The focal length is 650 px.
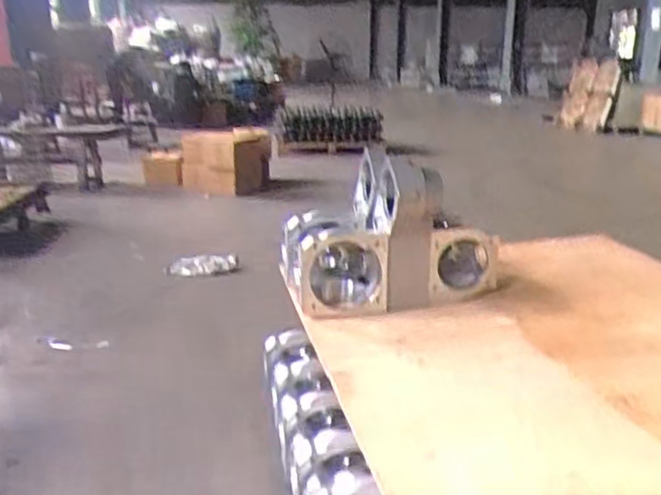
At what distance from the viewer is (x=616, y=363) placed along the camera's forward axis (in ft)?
3.98

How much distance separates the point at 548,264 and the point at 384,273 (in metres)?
0.57

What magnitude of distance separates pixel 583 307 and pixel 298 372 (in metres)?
0.69

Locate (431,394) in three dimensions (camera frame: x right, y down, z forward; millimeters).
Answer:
(163, 236, 1042)

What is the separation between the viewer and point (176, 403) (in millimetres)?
2048

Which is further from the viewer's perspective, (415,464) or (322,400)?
(322,400)

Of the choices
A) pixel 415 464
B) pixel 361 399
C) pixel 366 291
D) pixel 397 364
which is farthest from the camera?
pixel 366 291

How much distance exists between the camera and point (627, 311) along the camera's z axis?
139.8cm

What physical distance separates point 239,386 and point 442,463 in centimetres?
117.6

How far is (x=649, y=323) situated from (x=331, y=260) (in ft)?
2.41

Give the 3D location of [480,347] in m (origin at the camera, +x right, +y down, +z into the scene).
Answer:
(0.285, 0.190, 1.235)

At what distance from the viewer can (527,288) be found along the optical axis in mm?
1576

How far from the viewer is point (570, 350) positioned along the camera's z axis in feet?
4.26

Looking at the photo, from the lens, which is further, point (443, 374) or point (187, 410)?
point (187, 410)

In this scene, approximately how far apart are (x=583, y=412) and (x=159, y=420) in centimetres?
139.8

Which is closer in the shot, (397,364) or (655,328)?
(397,364)

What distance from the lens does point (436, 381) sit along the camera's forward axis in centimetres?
109.3

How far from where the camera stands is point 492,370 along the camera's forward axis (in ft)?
3.67

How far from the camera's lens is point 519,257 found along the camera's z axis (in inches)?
70.75

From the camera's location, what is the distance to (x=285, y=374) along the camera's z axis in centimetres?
160.7

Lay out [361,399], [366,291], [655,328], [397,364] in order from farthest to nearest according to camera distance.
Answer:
[366,291] > [655,328] > [397,364] > [361,399]

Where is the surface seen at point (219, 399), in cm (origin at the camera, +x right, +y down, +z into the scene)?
(-33.6, 46.2, 196.8)

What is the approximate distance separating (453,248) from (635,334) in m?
0.46
